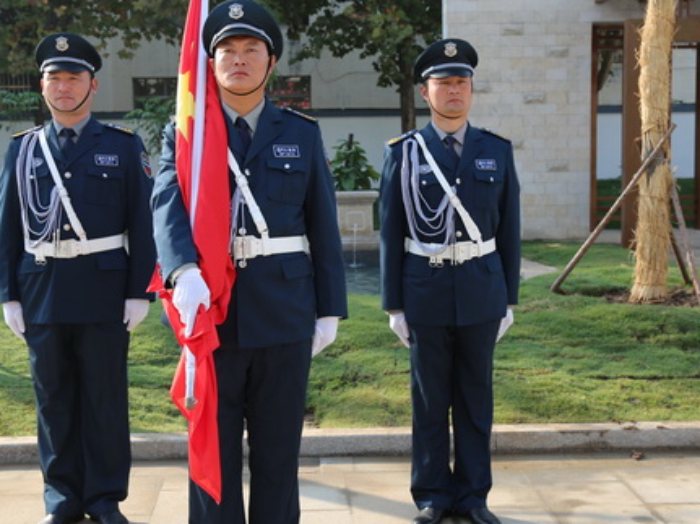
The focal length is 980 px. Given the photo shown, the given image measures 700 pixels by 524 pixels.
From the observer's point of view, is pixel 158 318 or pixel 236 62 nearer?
pixel 236 62

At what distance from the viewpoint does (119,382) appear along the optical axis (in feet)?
13.8

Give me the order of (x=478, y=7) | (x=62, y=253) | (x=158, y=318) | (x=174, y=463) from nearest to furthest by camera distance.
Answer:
(x=62, y=253), (x=174, y=463), (x=158, y=318), (x=478, y=7)

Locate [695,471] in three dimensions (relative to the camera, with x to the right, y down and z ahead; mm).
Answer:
(1715, 1039, 4956)

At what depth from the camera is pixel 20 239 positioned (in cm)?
420

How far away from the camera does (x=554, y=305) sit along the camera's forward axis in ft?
25.0

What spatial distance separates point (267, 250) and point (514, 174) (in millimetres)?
1402

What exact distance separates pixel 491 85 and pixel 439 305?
401 inches

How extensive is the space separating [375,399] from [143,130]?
15006 mm

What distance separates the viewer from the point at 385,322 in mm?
7392

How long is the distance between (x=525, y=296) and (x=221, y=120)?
516 cm

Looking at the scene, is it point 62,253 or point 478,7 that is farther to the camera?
point 478,7

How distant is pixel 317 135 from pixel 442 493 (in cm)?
172

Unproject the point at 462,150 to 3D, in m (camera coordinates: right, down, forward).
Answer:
(0.49, -0.49, 4.28)

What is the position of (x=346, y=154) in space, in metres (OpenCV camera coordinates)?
(-0.05, -1.73, 15.75)

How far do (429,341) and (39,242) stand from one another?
1716 mm

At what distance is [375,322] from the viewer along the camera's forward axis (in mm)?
7409

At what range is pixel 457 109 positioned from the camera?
13.8ft

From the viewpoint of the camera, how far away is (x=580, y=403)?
5655mm

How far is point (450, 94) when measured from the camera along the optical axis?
13.7 ft

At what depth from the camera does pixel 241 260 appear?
3332mm

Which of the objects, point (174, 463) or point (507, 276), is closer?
point (507, 276)

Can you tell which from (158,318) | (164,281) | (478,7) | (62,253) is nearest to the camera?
(164,281)
